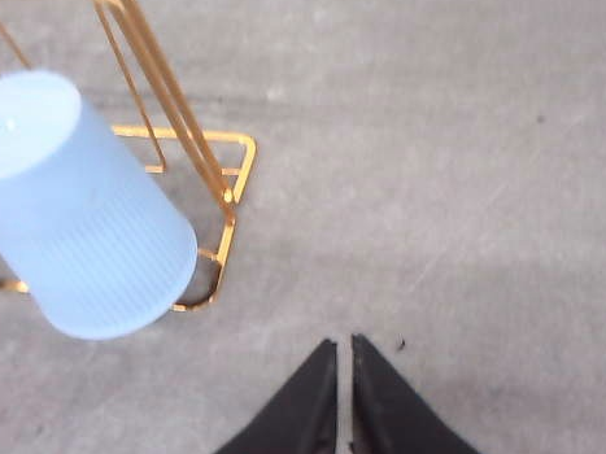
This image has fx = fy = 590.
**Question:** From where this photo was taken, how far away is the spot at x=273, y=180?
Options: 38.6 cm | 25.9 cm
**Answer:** 38.6 cm

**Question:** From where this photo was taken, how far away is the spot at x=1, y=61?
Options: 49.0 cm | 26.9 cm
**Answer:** 49.0 cm

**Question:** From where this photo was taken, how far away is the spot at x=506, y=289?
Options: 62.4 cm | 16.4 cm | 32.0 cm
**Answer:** 32.0 cm

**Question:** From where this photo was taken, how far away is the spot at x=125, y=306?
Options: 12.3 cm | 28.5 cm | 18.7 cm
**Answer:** 28.5 cm

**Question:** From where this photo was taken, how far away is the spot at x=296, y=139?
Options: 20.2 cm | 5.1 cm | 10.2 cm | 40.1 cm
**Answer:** 40.1 cm

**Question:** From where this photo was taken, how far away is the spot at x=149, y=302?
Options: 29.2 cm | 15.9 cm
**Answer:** 29.2 cm

